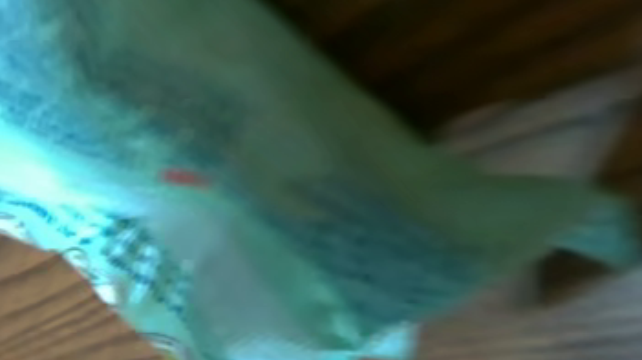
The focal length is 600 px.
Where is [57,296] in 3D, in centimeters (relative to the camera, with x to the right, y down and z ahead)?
(-7.8, 3.5, 17.4)

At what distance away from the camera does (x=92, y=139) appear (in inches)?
2.97

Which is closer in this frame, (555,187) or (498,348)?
(555,187)

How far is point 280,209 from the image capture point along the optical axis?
7.6cm

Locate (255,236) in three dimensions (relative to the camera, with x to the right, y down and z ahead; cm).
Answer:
(-0.9, 0.7, 7.8)

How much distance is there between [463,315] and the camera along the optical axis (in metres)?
0.12

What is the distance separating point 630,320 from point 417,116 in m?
0.05

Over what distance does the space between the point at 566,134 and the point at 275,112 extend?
0.04 metres

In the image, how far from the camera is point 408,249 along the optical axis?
0.252 feet

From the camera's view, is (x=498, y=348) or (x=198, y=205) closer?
(x=198, y=205)

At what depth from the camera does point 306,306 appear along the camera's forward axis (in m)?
0.08

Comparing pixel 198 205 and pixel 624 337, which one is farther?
pixel 624 337

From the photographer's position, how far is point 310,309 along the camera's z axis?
79mm

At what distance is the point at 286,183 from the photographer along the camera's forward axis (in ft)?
0.25

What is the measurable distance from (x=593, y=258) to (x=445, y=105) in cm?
3.5

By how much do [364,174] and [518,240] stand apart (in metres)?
0.02

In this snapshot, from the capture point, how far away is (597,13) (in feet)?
0.24

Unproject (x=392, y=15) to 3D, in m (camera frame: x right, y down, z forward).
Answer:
(0.010, -0.023, 0.084)

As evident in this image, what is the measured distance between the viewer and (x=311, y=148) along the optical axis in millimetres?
76

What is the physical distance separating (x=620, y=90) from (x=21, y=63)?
0.08 meters

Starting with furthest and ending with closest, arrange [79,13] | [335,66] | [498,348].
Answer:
[498,348] → [335,66] → [79,13]

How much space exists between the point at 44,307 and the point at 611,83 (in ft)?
0.56

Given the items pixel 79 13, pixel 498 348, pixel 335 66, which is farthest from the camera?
pixel 498 348
